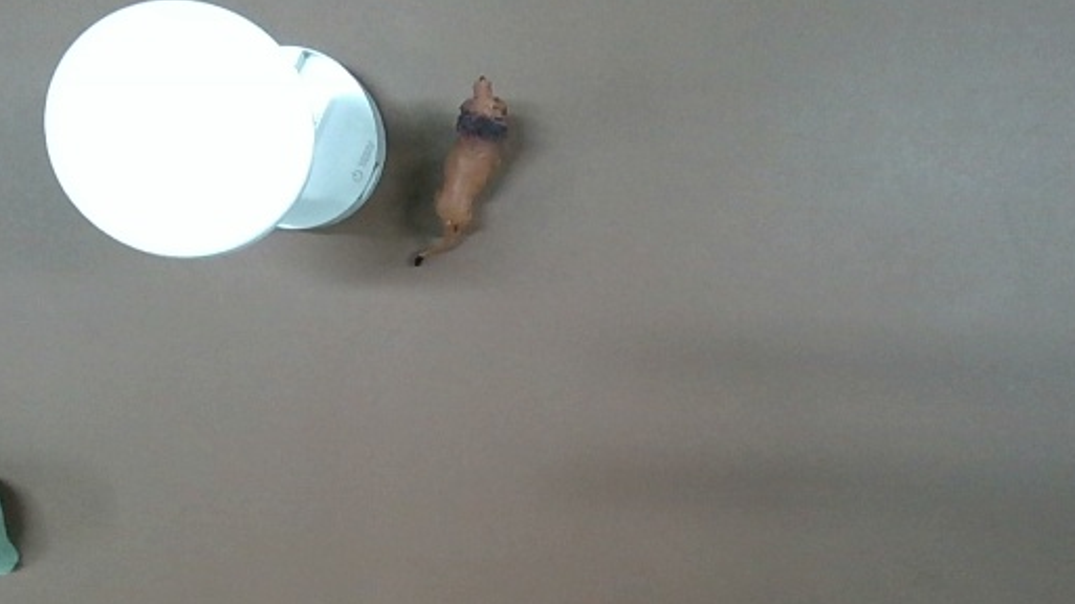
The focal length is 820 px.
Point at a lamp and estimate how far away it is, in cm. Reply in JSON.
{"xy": [200, 137], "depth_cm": 36.0}
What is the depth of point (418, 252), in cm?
59.0
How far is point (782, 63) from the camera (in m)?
0.554
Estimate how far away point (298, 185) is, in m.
0.372
